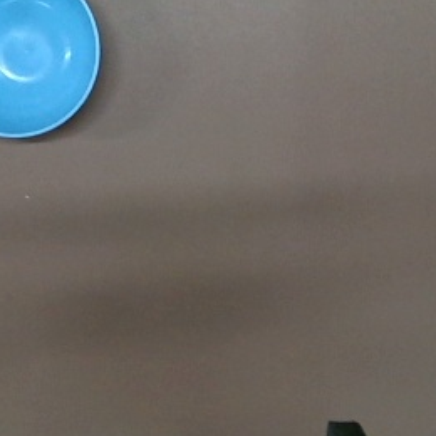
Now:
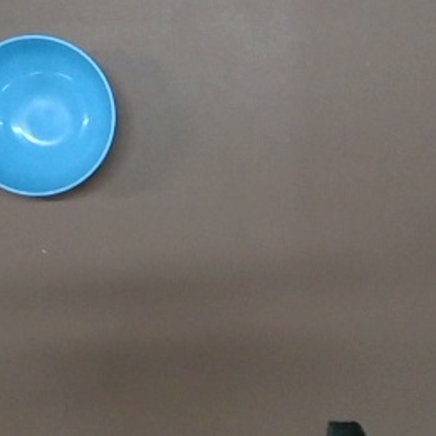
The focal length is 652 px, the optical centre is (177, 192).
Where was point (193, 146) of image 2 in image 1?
[186, 82]
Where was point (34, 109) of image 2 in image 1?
[11, 42]
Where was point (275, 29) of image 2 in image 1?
out of view
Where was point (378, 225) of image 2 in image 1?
[385, 167]
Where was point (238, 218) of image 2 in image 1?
[236, 160]
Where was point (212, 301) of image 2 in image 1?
[207, 248]
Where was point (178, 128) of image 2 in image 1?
[170, 61]
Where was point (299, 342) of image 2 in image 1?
[299, 291]
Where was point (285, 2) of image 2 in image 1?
out of view
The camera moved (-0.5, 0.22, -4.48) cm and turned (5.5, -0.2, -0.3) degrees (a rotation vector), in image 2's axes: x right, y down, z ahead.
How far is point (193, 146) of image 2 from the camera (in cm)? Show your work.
Same point in image 1: (186, 82)
Lens distortion: small
With the camera's turn undone = (186, 82) rotated by (-5.5, 0.2, 0.3) degrees = (189, 146)
Shift in x = 189 − 193 = -4 px, too small to triangulate
Estimated depth ≈ 59.9 cm
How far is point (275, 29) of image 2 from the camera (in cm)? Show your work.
Same point in image 1: out of view, so can't triangulate
Estimated depth ≈ 59.1 cm
